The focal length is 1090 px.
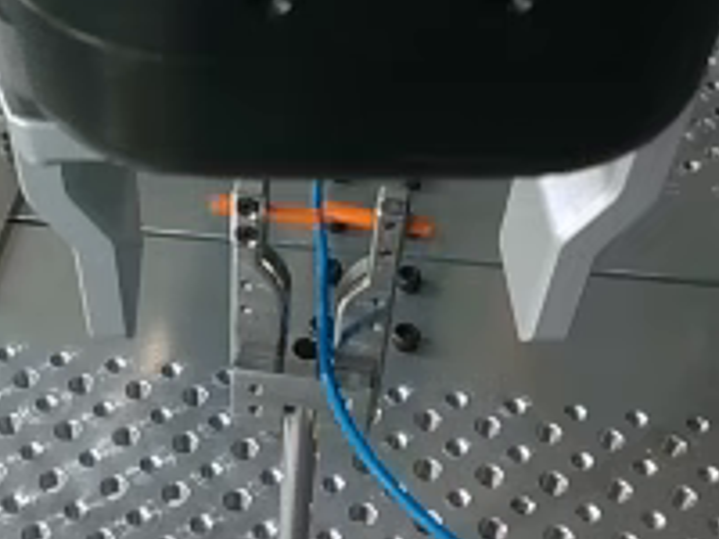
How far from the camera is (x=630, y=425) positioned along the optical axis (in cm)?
38.1

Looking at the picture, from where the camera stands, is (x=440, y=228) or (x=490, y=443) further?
(x=440, y=228)

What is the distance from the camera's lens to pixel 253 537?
0.34 metres

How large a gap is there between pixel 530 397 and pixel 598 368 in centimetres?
3.0

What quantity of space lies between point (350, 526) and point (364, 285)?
0.15 m

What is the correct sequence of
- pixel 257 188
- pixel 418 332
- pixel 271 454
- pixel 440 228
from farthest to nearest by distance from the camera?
pixel 440 228 > pixel 418 332 > pixel 271 454 > pixel 257 188

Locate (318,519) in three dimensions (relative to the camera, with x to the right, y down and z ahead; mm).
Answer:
(-13, 79, 344)

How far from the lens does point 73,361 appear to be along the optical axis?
14.95 inches

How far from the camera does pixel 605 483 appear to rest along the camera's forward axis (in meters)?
0.36

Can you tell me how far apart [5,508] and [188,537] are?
0.06 meters

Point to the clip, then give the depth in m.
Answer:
(249, 307), 0.218 m

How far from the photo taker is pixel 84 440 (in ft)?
1.17

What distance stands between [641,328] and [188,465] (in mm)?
174

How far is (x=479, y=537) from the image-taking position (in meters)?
0.34

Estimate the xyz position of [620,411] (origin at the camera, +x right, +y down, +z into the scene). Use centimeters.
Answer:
(8.8, 4.8, 38.5)

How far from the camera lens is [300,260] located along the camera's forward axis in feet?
1.39

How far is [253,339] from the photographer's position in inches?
8.84

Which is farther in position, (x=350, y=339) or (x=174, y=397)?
(x=174, y=397)
